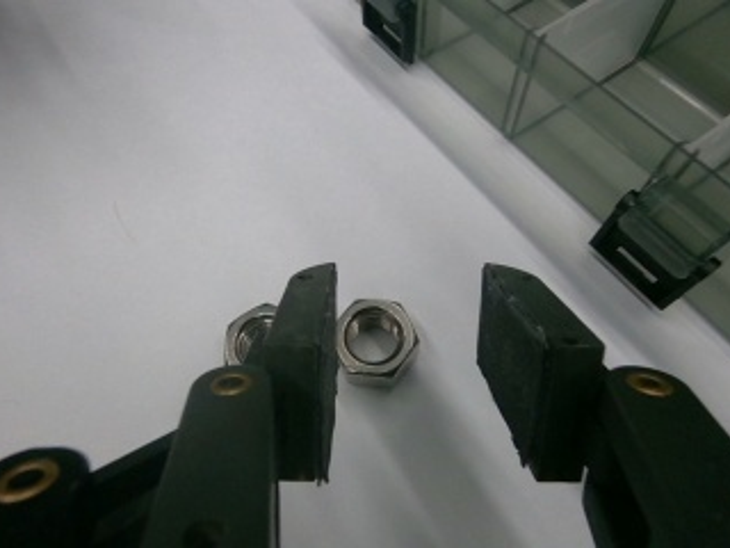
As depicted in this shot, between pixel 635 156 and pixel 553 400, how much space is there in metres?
0.08

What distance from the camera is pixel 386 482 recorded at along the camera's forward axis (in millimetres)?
124

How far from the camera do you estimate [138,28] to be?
0.20m

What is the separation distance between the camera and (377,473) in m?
0.12

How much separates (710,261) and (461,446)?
0.241 feet

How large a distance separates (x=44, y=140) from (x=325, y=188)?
0.11 metres

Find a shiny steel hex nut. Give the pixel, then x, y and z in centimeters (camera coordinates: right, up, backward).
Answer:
(379, 341), at (0.4, -1.9, -13.9)

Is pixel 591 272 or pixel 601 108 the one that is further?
pixel 591 272

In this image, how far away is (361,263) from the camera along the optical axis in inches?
5.95

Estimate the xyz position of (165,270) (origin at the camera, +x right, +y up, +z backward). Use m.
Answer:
(-0.062, 0.001, -0.154)

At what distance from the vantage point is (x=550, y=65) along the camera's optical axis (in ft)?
0.43

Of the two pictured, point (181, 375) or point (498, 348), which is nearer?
point (498, 348)

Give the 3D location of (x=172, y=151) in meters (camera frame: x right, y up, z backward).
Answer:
(-0.068, 0.043, -0.175)

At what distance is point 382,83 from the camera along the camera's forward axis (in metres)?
0.18

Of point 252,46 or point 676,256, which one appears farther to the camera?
point 252,46

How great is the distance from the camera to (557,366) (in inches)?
2.77

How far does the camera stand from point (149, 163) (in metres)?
0.17

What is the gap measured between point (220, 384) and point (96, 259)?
0.11 m
